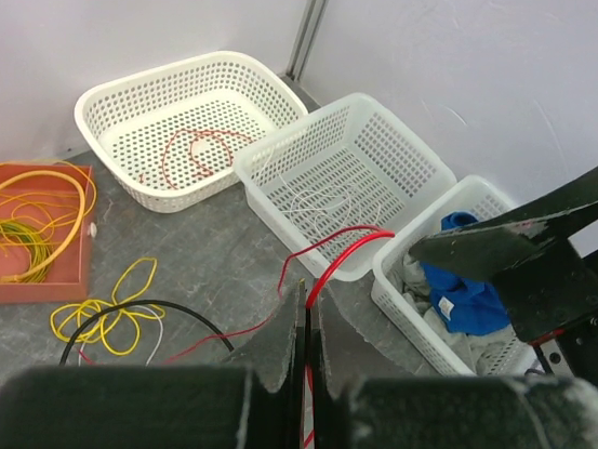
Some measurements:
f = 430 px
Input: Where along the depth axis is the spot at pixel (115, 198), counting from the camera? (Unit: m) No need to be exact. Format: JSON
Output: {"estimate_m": 0.67}
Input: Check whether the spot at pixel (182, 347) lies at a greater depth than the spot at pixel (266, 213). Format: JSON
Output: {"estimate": false}
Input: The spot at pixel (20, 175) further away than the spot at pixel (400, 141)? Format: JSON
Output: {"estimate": false}
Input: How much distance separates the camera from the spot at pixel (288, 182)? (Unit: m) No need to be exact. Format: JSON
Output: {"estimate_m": 0.77}
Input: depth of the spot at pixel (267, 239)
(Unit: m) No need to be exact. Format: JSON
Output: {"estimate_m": 0.71}
